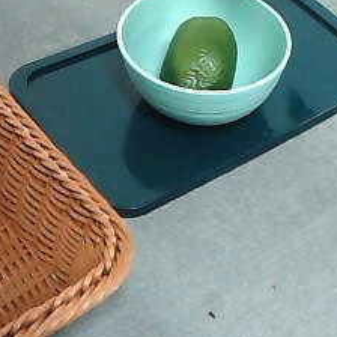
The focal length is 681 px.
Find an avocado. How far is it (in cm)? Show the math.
Position in the image: (200, 53)
Edge pixels: (169, 47), (236, 58)
Apparent size = √((236 − 169)² + (58 − 47)²) = 68 px
Real size ≈ 4.8 cm
Distance from the camera = focal length × real size ÷ apparent size = 681 × 4.8 ÷ 68 = 48.1 cm
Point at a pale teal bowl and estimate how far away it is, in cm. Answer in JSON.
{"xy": [257, 79], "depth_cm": 49.4}
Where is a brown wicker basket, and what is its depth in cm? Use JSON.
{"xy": [43, 245], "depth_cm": 40.3}
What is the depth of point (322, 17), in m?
0.579
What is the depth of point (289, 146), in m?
0.491
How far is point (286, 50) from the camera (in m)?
0.471
